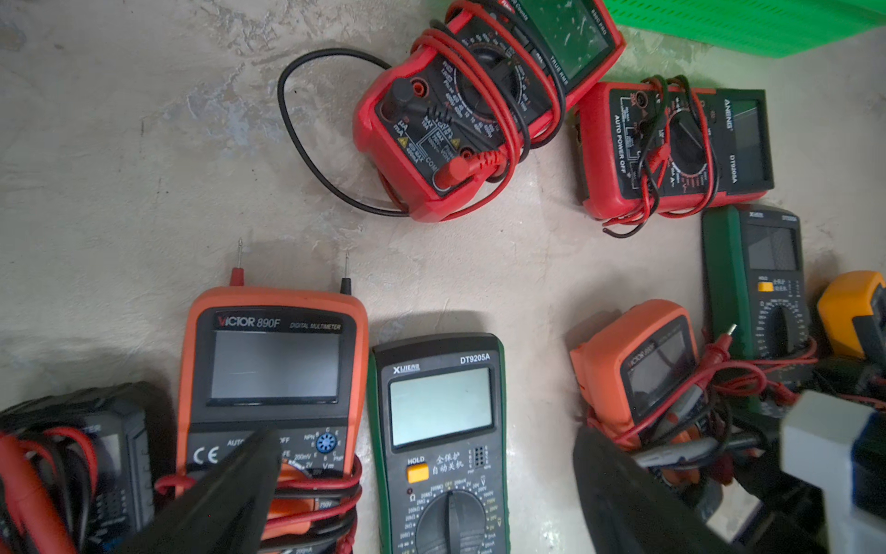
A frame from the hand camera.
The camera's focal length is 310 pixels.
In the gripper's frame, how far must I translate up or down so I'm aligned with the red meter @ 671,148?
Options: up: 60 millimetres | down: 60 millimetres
up: 60 millimetres
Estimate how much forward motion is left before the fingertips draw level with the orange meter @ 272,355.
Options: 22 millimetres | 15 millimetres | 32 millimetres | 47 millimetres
47 millimetres
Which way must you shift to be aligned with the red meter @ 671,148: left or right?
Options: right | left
right
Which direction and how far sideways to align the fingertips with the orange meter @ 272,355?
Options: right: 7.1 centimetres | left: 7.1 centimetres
left: 7.1 centimetres
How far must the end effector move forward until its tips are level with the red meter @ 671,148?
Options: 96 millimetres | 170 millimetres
170 millimetres
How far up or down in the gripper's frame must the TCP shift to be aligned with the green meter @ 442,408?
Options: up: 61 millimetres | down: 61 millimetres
down: 61 millimetres
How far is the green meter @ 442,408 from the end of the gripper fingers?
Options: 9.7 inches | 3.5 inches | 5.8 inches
3.5 inches
